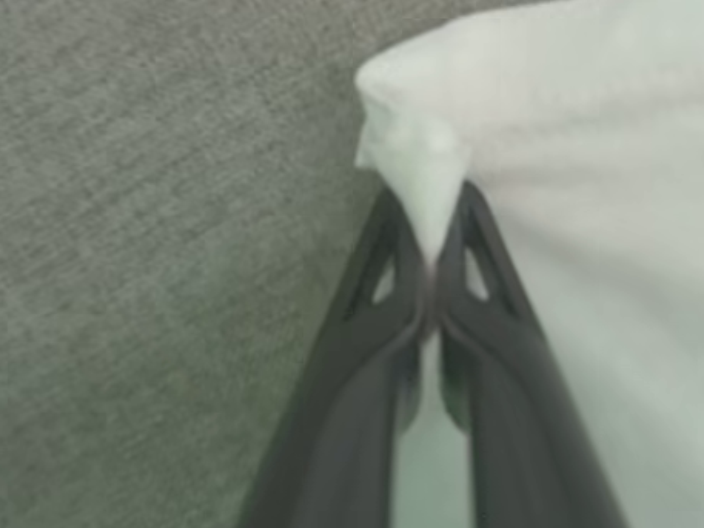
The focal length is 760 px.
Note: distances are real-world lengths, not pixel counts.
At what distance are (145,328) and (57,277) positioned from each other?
13 millimetres

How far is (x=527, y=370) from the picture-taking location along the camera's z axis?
0.073 metres

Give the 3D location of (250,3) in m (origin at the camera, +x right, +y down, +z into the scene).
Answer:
(-0.013, -0.034, 0.094)

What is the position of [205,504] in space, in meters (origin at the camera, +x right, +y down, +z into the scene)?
(-0.019, 0.031, 0.105)

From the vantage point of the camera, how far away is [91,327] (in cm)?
10.2

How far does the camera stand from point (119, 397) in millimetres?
103

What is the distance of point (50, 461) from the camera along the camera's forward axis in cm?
10.5

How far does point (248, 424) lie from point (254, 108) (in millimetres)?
41

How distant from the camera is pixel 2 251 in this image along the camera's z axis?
10.2 centimetres

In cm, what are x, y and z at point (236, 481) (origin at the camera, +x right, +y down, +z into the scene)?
(-1.5, 2.8, 10.4)

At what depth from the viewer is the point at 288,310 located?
0.325ft

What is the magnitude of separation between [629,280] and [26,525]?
8.7 cm

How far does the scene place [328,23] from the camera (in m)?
0.093

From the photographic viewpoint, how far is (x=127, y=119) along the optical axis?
97 mm

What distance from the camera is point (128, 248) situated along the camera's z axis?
3.93 inches
